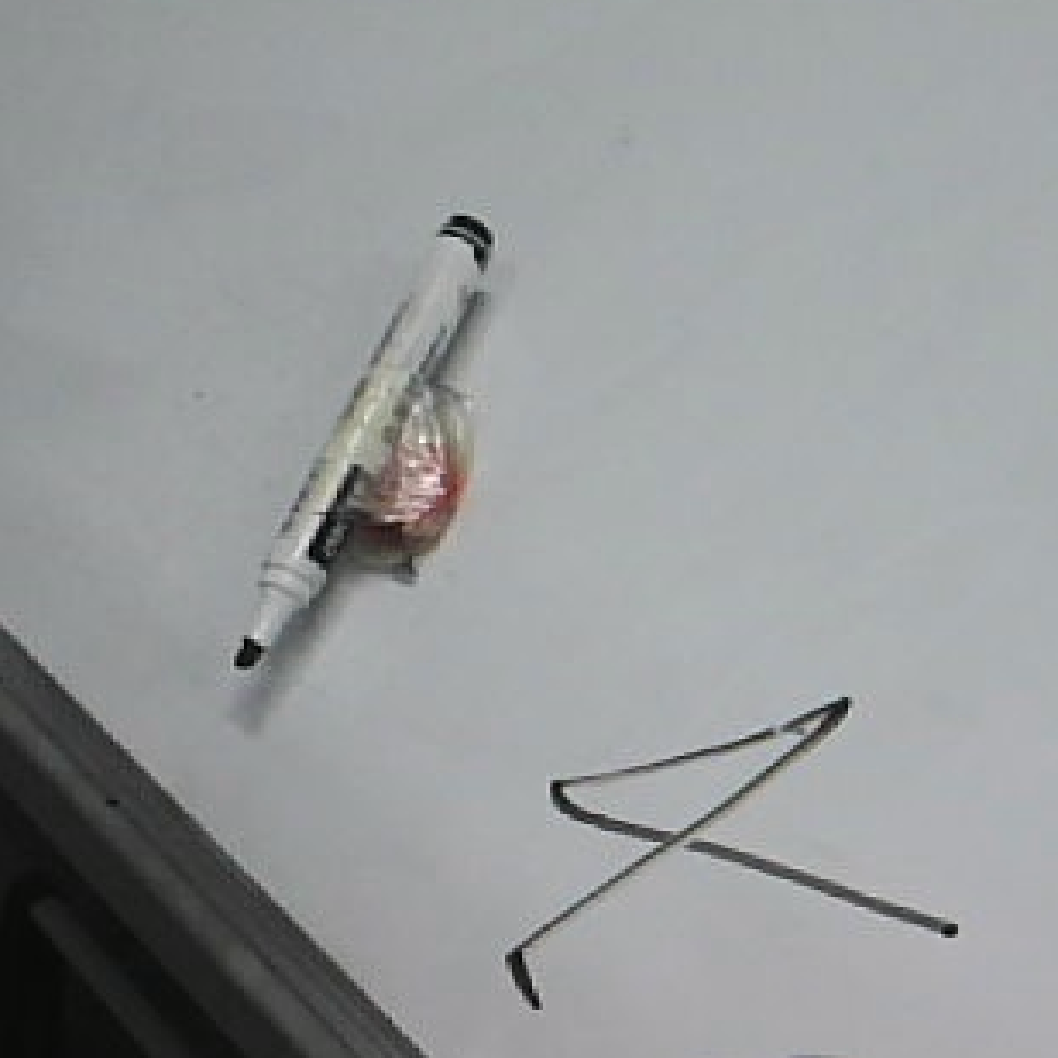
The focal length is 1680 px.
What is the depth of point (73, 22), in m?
0.603
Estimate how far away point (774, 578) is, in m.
0.399
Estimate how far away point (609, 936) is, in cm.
36.7
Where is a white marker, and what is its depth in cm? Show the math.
Location: (427, 324)
Endpoints: (244, 667), (476, 222)
Apparent size = √((476 - 244)² + (667 - 222)²) = 502 px
Actual size ≈ 13.8 cm
Depth = focal length · actual size / apparent size = 1680 · 13.8 / 502 = 46.2 cm
